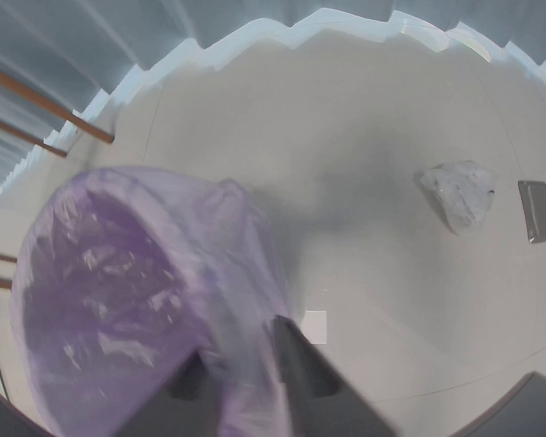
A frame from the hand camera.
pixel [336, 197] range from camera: 29.8 centimeters.
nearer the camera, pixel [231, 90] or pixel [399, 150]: Pixel [399, 150].
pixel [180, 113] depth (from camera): 40.8 centimeters.
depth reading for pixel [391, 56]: 33.6 centimeters.
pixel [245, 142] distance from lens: 35.2 centimeters.
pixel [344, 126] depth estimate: 32.1 centimeters.
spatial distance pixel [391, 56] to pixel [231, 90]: 36.6 centimeters.
